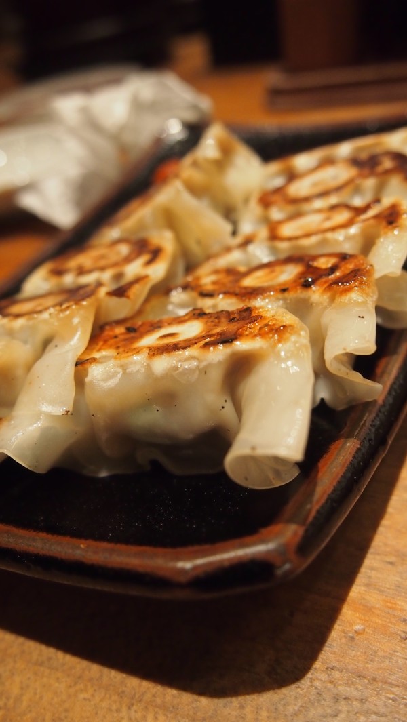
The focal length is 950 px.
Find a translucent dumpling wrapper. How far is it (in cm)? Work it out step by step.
Location: (197, 396)
Opposite edges: (78, 403), (312, 386)
Size in pixels = √((312 - 78)² + (403 - 386)²) = 235 px
Real size ≈ 6.3 cm
Depth = focal length × real size / size in pixels = 950 × 6.3 / 235 = 25.5 cm
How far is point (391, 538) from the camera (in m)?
0.25
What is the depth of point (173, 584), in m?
0.22
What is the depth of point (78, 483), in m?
0.27
